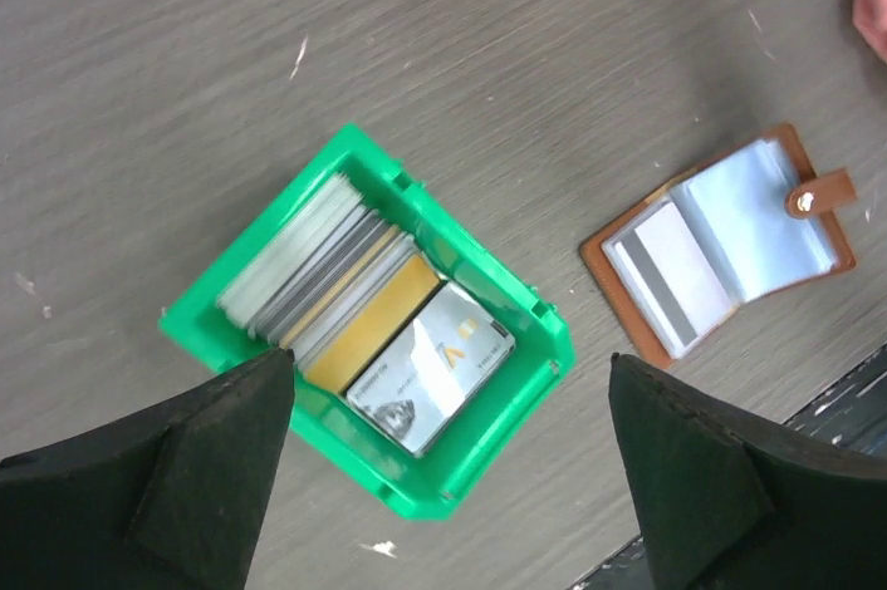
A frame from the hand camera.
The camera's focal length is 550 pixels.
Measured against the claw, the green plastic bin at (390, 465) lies left.
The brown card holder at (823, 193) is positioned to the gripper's right.
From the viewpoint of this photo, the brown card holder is thirty-two centimetres away.
